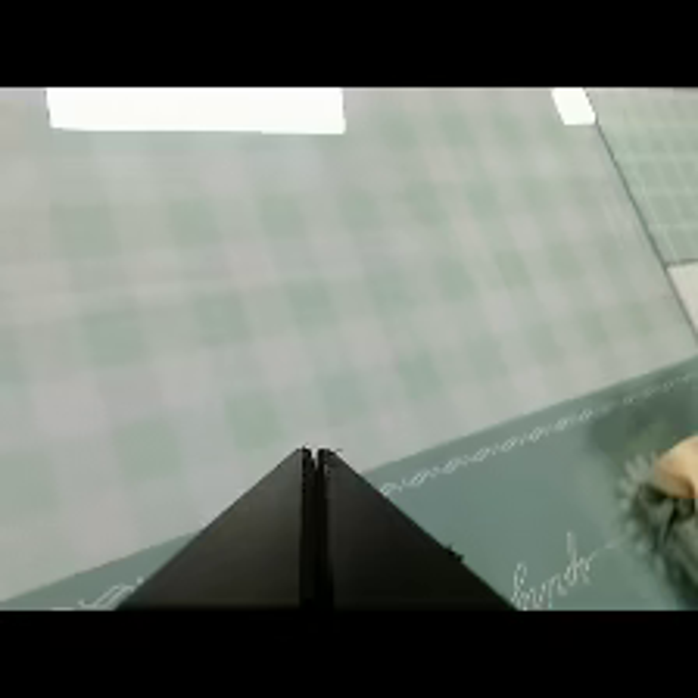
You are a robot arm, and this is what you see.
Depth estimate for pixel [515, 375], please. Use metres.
0.631
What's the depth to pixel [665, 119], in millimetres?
874
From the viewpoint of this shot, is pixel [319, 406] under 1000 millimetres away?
Yes
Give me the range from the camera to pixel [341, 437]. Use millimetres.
532
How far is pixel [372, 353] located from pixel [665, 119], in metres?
0.550
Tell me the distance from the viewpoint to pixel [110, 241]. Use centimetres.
48.8
